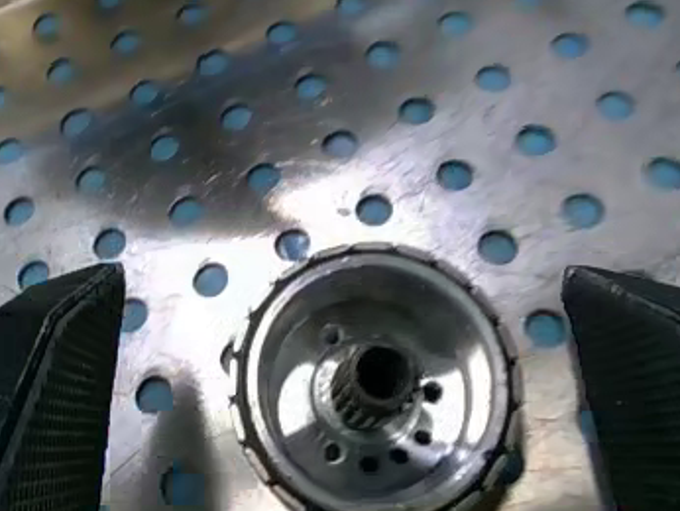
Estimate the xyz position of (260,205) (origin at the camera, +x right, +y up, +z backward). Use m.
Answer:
(-0.015, 0.009, -0.138)

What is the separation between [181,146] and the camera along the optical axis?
0.145 m

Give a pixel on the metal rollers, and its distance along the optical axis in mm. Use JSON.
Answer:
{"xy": [376, 390], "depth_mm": 116}

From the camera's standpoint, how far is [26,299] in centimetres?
8.3

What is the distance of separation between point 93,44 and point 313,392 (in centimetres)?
8.9

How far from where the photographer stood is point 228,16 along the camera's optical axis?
0.158 meters

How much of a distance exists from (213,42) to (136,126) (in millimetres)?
25

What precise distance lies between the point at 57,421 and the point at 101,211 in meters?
0.074

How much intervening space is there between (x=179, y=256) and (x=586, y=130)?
2.96 inches

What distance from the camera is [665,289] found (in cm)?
9.3

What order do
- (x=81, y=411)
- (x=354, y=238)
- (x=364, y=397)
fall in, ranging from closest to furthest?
1. (x=81, y=411)
2. (x=364, y=397)
3. (x=354, y=238)

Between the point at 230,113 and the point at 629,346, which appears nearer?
the point at 629,346

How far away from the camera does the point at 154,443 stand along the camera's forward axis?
0.393 ft

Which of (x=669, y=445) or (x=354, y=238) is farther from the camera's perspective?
(x=354, y=238)

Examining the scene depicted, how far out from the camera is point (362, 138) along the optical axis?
143 millimetres

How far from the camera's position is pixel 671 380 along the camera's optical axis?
0.082 meters

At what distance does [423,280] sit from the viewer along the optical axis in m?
0.121

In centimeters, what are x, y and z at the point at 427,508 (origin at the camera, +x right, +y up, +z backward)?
(1.2, -3.4, -10.8)
